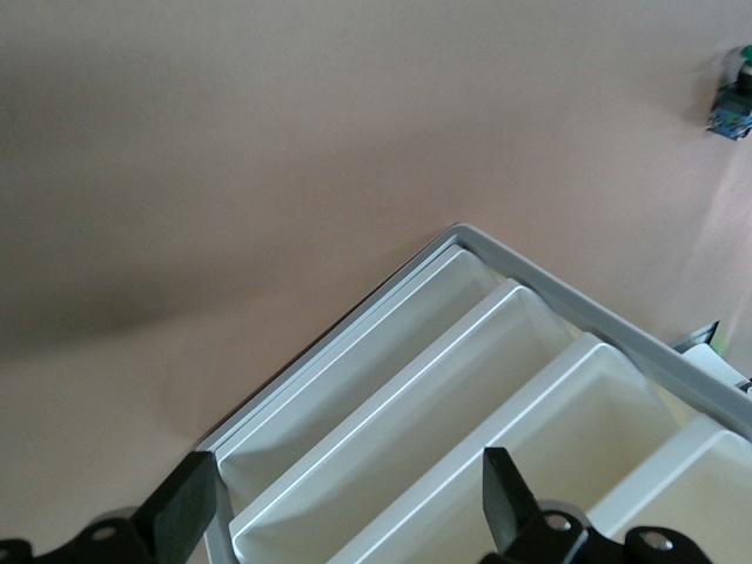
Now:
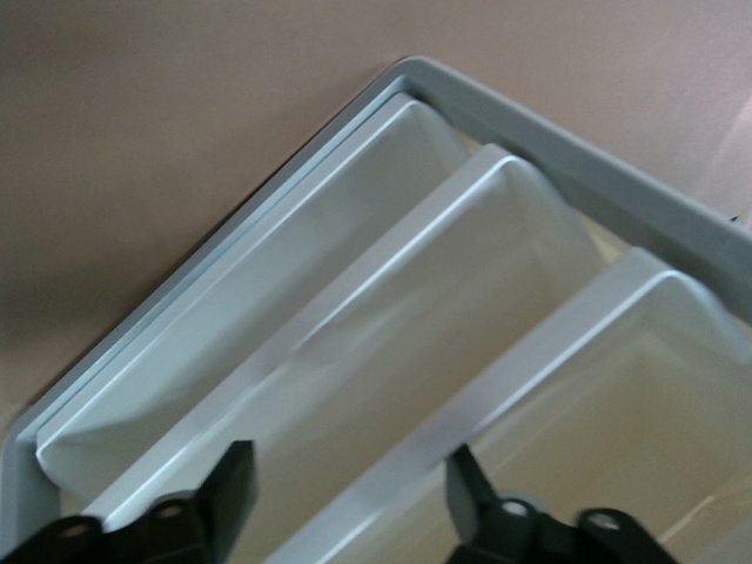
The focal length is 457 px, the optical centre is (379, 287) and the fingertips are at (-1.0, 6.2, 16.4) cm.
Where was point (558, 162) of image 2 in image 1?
[546, 290]
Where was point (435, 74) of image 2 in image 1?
[475, 235]
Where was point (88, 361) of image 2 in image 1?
[252, 405]
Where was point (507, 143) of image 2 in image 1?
[518, 278]
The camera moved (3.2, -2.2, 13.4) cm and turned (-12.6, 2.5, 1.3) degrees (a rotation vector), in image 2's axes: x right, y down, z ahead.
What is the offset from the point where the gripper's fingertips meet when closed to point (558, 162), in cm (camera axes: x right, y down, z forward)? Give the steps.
Match in image 1: (546, 290)
Lens distortion: small
With the camera's turn undone = (546, 290) rotated by (12.6, -2.5, -1.3) degrees = (526, 185)
Shift in x = 526 - 558 = -32 px
Pixels from centre = 526 - 379 = 147 px
Depth = (focal length × move right - pixels from centre × move ahead) / shift = (457 × 3.2 - 147 × 13.4) / (-32) = (1462.4 - 1969.8) / (-32) = -507.4 / (-32) = 15.9 cm
Right of the camera = (x - centre x) × depth / focal length = (558 - 379) × 15.9 / 457 = 6.2 cm
Down from the camera = (y - centre y) × depth / focal length = (162 - 287) × 15.9 / 457 = -4.3 cm
From the fingertips = (right, down, depth) - fingertips = (6.2, -4.3, 15.9) - (-1.0, 6.2, 16.4) = (7.2, -10.5, -0.5) cm
Between the fingers? no
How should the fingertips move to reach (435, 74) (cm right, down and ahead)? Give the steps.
Match in image 1: (475, 235)
Lens distortion: small
With the camera's turn undone = (475, 235) rotated by (12.6, -2.5, -1.3) degrees = (456, 128)
Shift in y = 128 - 74 = 54 px
Pixels from centre = 128 - 287 = -159 px
Depth = (focal length × move down - pixels from centre × move ahead) / shift = (457 × (-2.2) - (-159) × 13.4) / 54 = (-1005.4 - (-2130.6)) / 54 = 1125.2 / 54 = 20.8 cm
Right of the camera = (x - centre x) × depth / focal length = (435 - 379) × 20.8 / 457 = 2.5 cm
Down from the camera = (y - centre y) × depth / focal length = (74 - 287) × 20.8 / 457 = -9.7 cm
From the fingertips = (right, down, depth) - fingertips = (2.5, -9.7, 20.8) - (-1.0, 6.2, 16.4) = (3.5, -15.9, 4.4) cm
Between the fingers? no
